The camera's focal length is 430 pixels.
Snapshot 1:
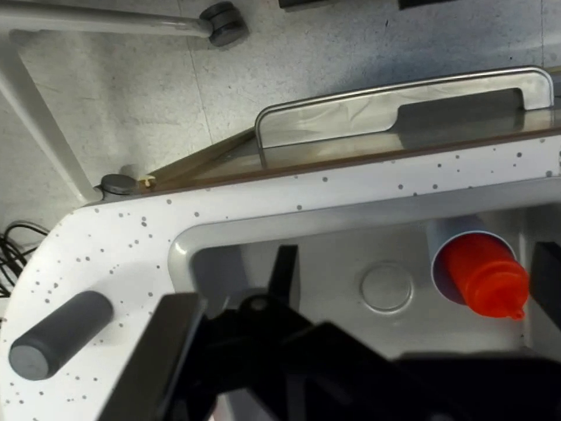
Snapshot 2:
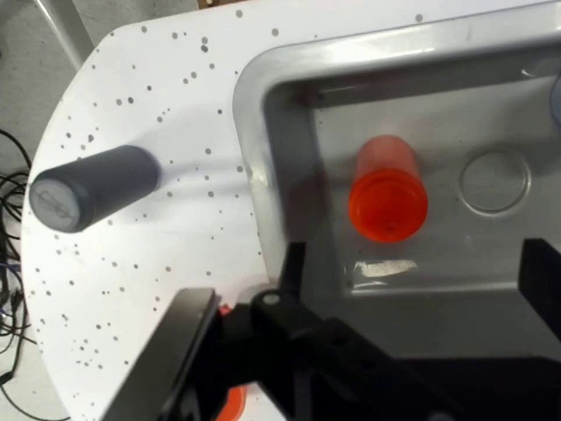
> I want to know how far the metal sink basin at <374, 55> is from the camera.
~18.0 cm
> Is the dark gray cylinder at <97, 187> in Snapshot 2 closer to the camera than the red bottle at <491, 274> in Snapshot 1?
yes
